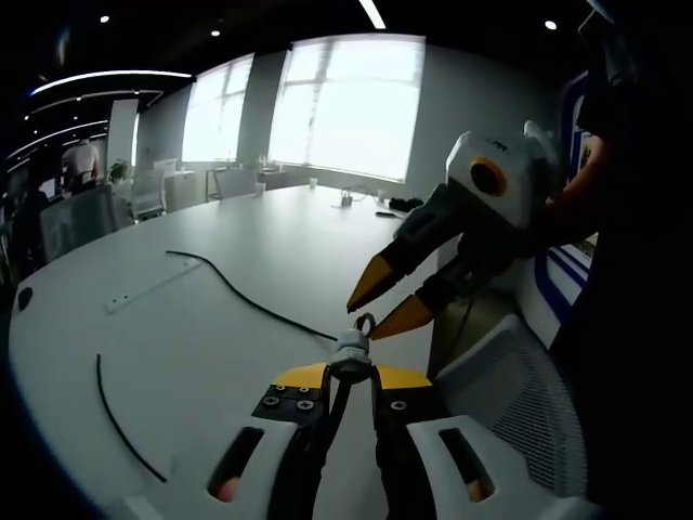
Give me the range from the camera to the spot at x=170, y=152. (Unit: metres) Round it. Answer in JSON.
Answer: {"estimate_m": 3.6}
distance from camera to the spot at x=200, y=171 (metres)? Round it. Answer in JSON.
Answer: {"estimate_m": 3.0}
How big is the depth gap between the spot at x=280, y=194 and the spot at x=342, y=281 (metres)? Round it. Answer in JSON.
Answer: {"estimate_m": 0.9}
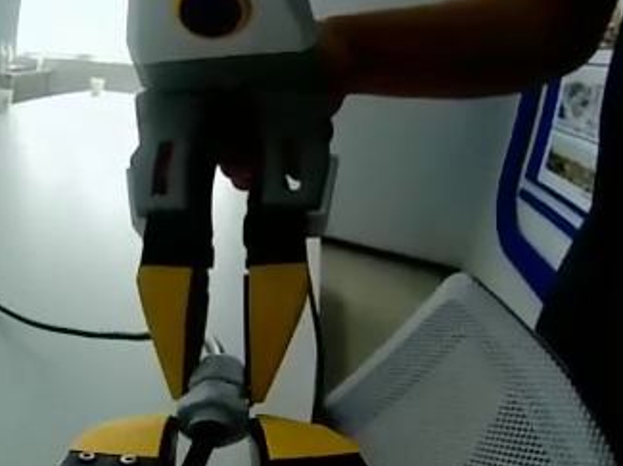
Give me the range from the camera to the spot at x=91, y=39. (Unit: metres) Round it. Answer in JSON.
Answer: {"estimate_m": 2.3}
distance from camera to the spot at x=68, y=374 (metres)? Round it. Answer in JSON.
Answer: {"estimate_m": 0.3}
